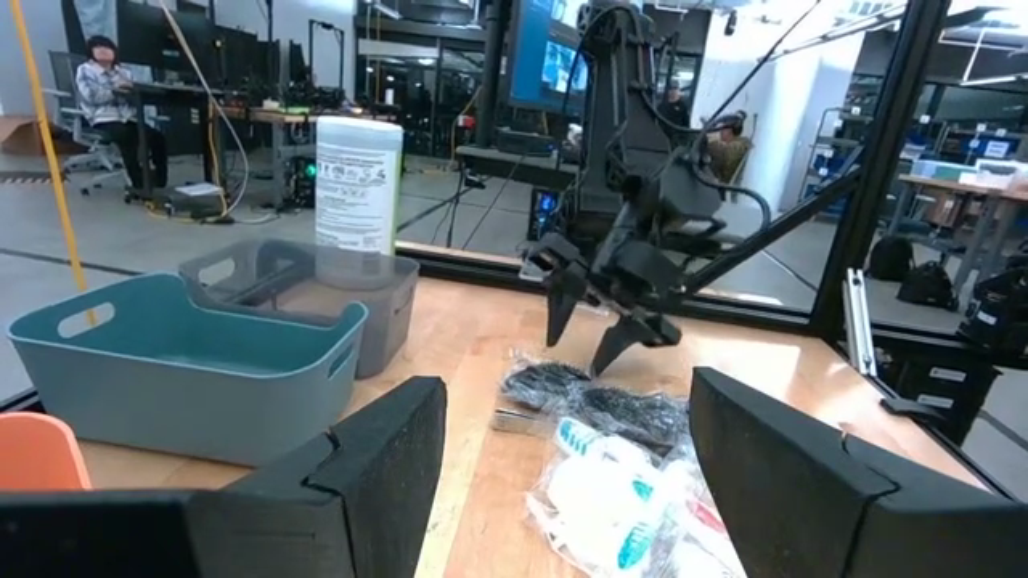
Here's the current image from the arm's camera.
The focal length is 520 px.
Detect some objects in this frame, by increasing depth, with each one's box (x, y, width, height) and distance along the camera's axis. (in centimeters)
1. orange plastic object: [0, 413, 92, 78], 24.0 cm
2. teal plastic bin: [8, 275, 360, 191], 30.5 cm
3. clear plastic bag: [527, 416, 217, 162], 32.3 cm
4. clear plastic bag: [501, 352, 188, 104], 41.0 cm
5. packaged black item: [572, 387, 117, 69], 41.0 cm
6. packaged black item: [501, 361, 90, 50], 45.9 cm
7. gray translucent bin: [180, 239, 239, 140], 62.4 cm
8. black crate: [883, 356, 118, 89], 71.7 cm
9. computer monitor: [508, 0, 80, 114], 121.9 cm
10. computer monitor: [116, 0, 101, 80], 366.6 cm
11. black backpack: [896, 262, 63, 48], 372.2 cm
12. computer monitor: [217, 27, 51, 60], 426.5 cm
13. black backpack: [866, 236, 48, 45], 430.3 cm
14. computer monitor: [288, 42, 24, 41], 468.2 cm

